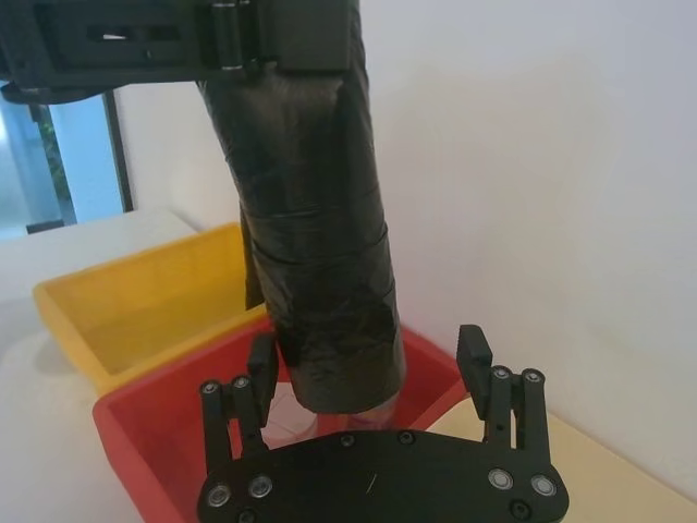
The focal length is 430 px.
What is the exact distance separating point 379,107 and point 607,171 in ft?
0.615

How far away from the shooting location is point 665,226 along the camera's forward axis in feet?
0.778

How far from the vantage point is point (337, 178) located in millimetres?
127

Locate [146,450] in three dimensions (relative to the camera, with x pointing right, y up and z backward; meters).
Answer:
(-0.163, -0.152, -0.340)

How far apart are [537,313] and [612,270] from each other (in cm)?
6.3

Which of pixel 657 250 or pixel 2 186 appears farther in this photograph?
pixel 2 186

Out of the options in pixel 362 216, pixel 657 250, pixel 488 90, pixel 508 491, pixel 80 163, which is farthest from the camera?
pixel 80 163

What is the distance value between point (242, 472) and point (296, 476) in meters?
0.014

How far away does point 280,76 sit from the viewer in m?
0.111

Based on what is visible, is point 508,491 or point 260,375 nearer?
point 508,491

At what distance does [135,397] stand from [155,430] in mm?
44

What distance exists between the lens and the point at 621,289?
0.264m

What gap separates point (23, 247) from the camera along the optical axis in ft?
1.947

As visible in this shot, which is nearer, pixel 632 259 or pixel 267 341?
pixel 267 341

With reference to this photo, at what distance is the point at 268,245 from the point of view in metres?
0.140

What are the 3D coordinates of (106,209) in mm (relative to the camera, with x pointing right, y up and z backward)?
(-580, 122, -1007)

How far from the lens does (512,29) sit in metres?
0.264

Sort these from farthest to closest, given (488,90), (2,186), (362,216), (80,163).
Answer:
(2,186) → (80,163) → (488,90) → (362,216)

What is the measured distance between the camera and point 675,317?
0.248m

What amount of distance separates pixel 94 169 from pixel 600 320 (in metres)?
1.047

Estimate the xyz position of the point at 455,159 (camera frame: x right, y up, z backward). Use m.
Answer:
(0.080, 0.077, -0.324)

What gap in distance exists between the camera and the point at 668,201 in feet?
0.765

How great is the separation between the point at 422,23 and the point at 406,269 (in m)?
0.198
